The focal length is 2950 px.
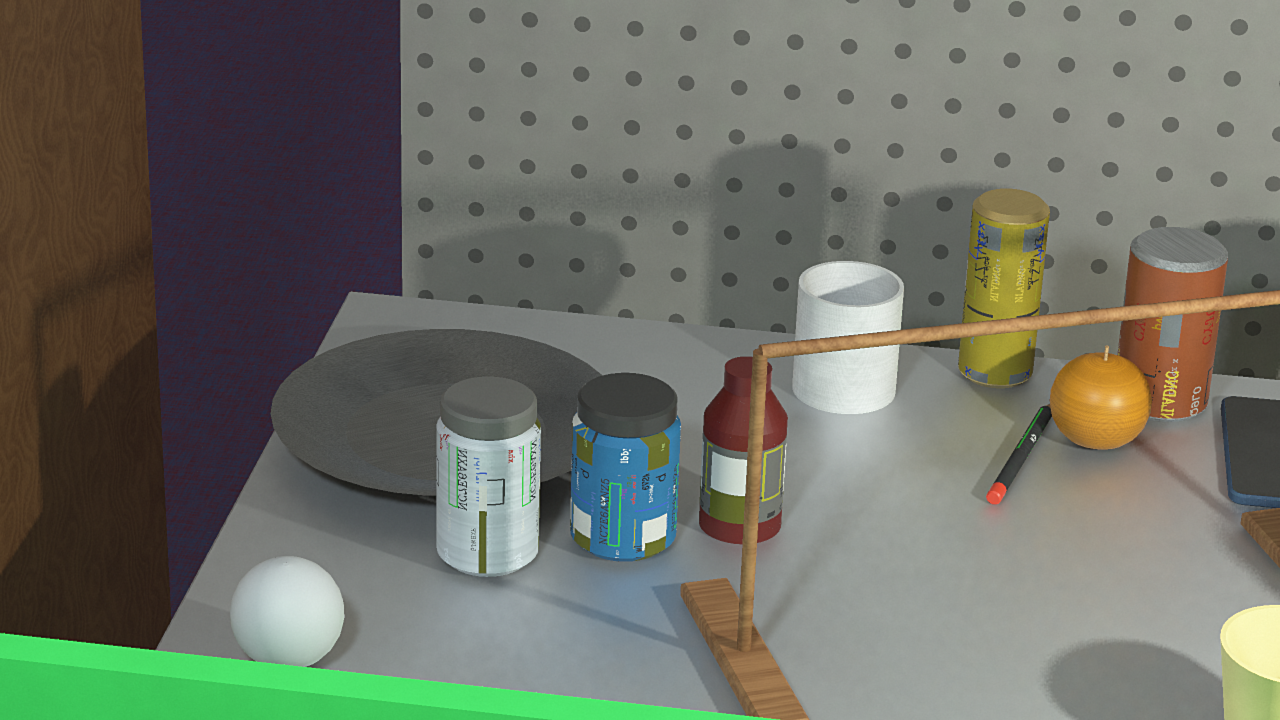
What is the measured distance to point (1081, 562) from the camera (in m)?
1.872

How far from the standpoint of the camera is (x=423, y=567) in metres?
1.842

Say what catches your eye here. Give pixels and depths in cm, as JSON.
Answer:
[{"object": "jar", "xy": [488, 476], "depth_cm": 179.4}, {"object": "ball", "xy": [287, 612], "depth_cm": 169.6}]

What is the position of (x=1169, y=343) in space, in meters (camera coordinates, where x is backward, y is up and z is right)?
(-2.009, 0.011, 0.361)

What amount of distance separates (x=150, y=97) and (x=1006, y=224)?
2.792 meters

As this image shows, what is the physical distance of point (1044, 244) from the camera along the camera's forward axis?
2037mm

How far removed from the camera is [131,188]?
7.006 ft

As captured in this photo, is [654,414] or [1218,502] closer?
[654,414]

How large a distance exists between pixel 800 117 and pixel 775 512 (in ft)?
1.693

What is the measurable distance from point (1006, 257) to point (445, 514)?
0.456m

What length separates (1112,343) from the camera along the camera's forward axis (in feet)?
7.730

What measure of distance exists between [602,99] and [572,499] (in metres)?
0.553

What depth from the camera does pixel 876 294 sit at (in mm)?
2064

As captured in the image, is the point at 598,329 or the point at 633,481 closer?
the point at 633,481

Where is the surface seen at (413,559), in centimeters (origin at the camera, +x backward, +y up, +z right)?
(-185.0, -12.5, -14.2)

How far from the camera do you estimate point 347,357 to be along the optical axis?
6.723 feet

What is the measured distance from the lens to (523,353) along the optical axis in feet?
6.774
